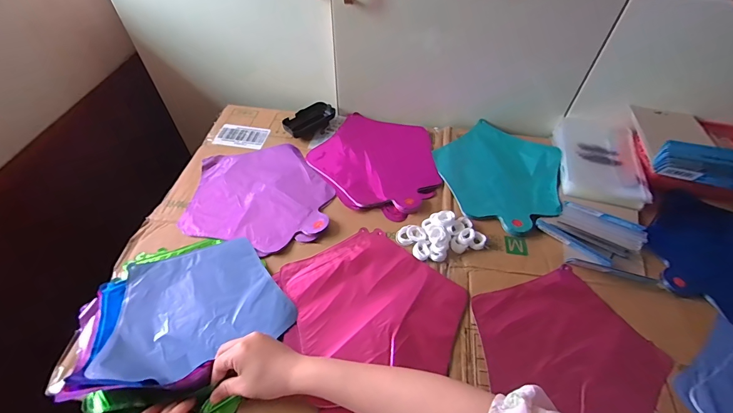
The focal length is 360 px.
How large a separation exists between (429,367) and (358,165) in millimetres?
369

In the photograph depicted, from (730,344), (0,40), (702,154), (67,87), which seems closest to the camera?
(730,344)

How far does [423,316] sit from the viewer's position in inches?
19.35

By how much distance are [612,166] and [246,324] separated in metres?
0.71

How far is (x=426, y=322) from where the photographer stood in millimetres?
488

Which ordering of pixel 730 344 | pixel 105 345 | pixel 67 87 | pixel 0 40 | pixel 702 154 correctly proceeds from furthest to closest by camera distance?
pixel 67 87 → pixel 0 40 → pixel 702 154 → pixel 730 344 → pixel 105 345

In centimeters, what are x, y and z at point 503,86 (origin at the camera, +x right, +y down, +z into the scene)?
(36.6, -32.1, 95.8)

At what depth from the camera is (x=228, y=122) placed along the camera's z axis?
0.76 m

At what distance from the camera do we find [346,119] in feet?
2.53

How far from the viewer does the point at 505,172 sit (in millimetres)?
675

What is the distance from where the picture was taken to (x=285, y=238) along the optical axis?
0.56 meters

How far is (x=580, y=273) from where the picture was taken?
0.55 m

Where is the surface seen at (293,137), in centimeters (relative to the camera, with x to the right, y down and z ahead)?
(-14.5, -13.7, 71.6)

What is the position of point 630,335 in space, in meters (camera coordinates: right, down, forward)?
(0.370, 0.180, 0.503)

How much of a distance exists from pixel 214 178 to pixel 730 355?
829 mm

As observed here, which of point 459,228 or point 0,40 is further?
point 0,40

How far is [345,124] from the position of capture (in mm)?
752

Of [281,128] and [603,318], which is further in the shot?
[281,128]

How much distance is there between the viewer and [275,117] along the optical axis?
30.52 inches

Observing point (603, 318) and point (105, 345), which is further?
point (603, 318)

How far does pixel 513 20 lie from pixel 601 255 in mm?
556

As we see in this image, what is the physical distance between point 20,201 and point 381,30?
2.943ft

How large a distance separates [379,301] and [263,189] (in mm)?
286
